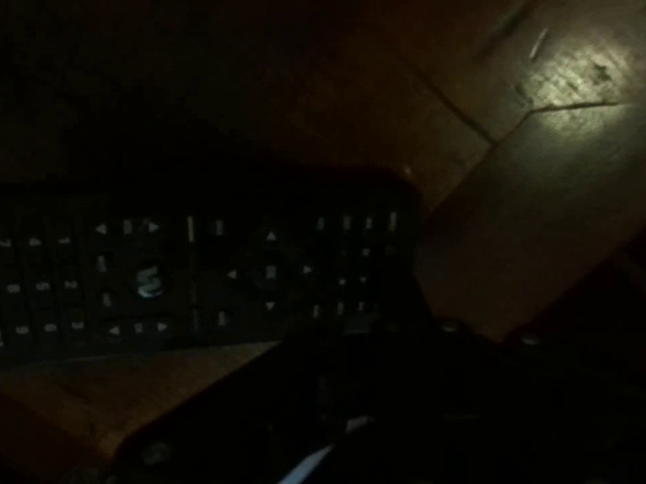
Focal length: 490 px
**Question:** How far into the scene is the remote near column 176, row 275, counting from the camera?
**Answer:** 6.4 inches.

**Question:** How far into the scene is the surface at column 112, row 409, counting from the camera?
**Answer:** 8.9 inches.

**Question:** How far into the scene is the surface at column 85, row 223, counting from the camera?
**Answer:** 6.0 inches.

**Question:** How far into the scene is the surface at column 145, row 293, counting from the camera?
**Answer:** 6.5 inches.

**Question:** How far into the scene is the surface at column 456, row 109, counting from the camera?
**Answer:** 6.7 inches.

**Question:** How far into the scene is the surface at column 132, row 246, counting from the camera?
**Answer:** 6.2 inches.

